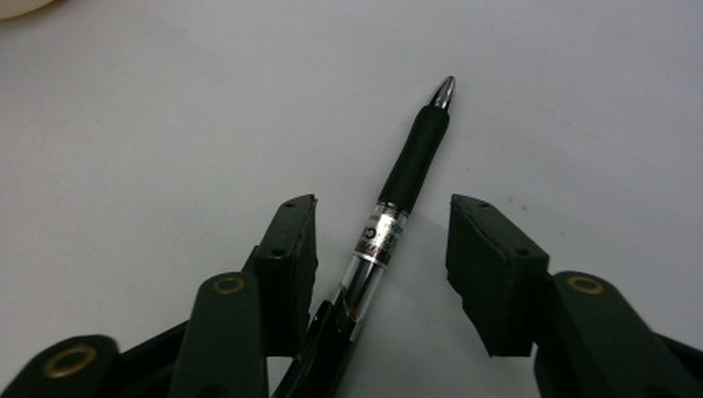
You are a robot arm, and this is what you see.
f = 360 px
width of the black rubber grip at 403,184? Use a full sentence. The span of the black rubber grip at 403,184 from edge to edge is 10 mm.
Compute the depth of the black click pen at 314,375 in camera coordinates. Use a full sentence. The camera sees the black click pen at 314,375 at a depth of 90 mm.
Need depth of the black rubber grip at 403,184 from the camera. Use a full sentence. The estimated depth of the black rubber grip at 403,184 from the camera is 120 mm.
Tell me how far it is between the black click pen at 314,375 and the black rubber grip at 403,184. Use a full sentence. The distance from the black click pen at 314,375 to the black rubber grip at 403,184 is 64 mm.
